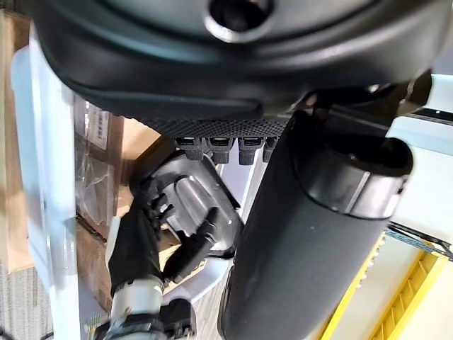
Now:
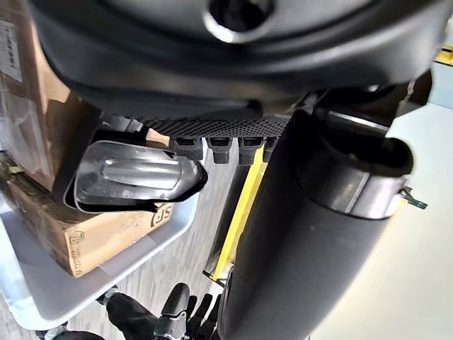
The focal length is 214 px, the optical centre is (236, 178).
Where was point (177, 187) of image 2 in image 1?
[216, 238]
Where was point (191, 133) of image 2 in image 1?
on the gripper
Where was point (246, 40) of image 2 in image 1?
on the gripper
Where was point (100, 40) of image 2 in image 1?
on the gripper
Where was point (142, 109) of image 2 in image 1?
on the gripper
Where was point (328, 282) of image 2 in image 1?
on the gripper
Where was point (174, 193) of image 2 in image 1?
[213, 244]
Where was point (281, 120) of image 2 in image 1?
on the gripper
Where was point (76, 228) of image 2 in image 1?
hidden
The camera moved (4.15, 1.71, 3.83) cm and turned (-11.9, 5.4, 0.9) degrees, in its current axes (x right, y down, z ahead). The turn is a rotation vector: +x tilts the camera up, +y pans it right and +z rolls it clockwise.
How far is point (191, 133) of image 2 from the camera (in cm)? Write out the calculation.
Match in image 1: it moves with the camera, so can't triangulate
Estimated depth ≈ 10.5 cm
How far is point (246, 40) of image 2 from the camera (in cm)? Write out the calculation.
Match in image 1: it moves with the camera, so can't triangulate
Estimated depth ≈ 3.9 cm
